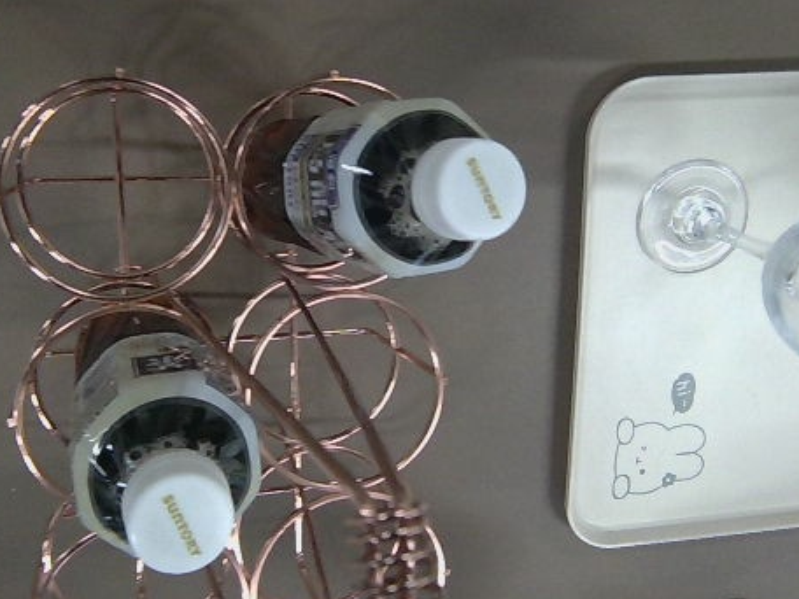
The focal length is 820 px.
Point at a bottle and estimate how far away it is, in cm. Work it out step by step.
Position in the image: (162, 400)
Opposite edges: (70, 443), (256, 443)
Size in the image = 256 - 70 = 186 px
Real size ≈ 6.6 cm
Distance from the camera = focal length × real size / size in the image = 820 × 6.6 / 186 = 29.1 cm
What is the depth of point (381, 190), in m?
0.28
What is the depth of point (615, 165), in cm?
47.7
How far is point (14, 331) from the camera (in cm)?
45.8
